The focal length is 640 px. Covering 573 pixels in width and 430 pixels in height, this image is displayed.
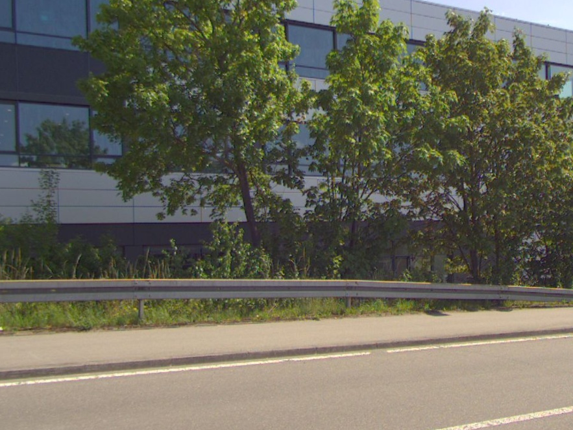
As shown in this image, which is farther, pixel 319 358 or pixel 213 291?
pixel 213 291

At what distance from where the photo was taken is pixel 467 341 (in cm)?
945

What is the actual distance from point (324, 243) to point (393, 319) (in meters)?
2.80

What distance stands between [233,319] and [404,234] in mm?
7881

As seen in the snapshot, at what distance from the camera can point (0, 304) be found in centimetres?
1037

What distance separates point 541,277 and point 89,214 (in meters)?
16.5

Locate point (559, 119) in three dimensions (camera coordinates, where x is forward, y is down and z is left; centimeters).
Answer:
(1673, -243, -728)

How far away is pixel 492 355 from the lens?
328 inches

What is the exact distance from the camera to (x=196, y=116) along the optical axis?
41.1ft

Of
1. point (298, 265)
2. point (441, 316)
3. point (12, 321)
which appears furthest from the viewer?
point (298, 265)

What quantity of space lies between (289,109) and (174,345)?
7788 millimetres

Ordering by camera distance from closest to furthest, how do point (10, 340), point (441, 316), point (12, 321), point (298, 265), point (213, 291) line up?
1. point (10, 340)
2. point (12, 321)
3. point (213, 291)
4. point (441, 316)
5. point (298, 265)

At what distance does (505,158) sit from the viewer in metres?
18.2

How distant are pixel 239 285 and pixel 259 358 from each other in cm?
324

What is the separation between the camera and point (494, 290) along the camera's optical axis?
1389 cm

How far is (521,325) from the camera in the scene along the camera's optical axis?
34.9 ft

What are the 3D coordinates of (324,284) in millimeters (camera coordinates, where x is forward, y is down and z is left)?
(11976, 1265, -730)

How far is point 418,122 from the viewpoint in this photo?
1585 centimetres

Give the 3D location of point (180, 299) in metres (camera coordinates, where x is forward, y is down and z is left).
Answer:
(11.58, 1.46, 1.89)

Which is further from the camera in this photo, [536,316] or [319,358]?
[536,316]

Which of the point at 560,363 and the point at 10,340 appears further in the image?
the point at 10,340

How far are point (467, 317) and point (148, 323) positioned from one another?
5.68 metres

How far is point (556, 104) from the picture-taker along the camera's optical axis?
17.1m
